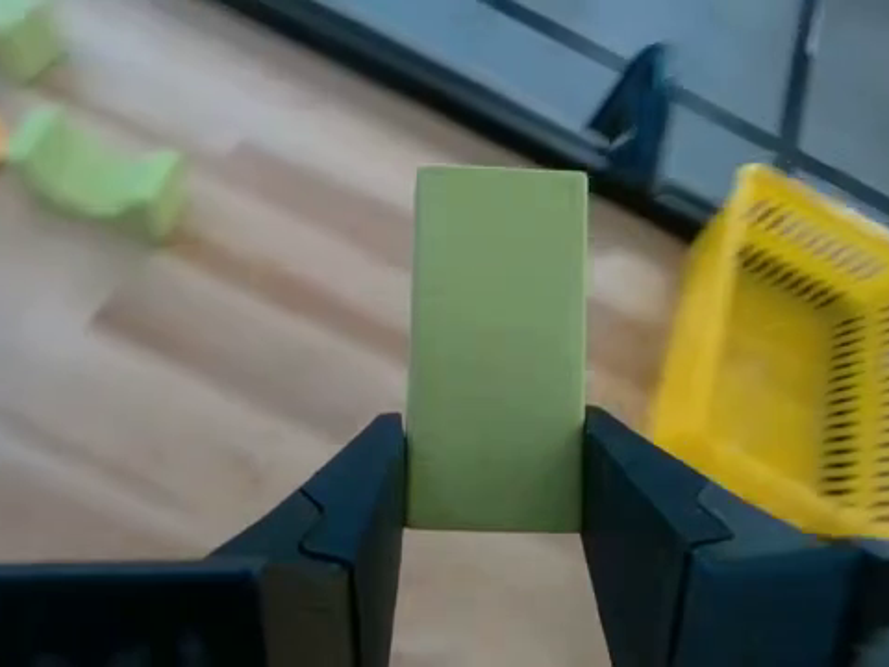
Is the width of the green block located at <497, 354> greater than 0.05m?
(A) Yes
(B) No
B

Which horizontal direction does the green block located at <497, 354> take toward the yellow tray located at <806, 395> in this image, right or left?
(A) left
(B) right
B

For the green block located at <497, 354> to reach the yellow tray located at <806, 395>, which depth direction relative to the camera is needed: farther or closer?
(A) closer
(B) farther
B

